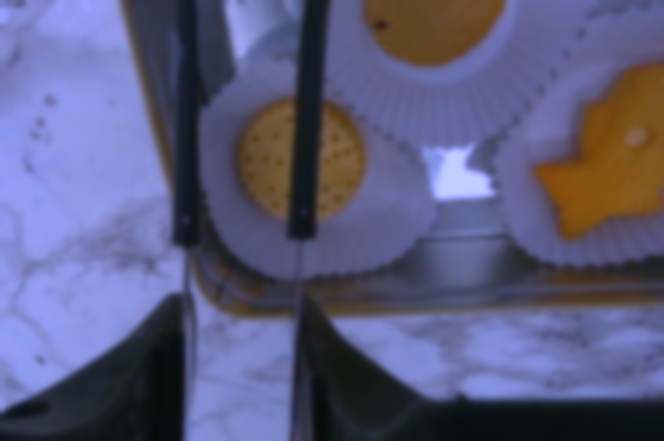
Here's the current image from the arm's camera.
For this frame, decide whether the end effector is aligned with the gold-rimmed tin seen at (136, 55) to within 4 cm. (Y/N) N
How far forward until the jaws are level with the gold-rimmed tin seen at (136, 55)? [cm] 5.8 cm or so.
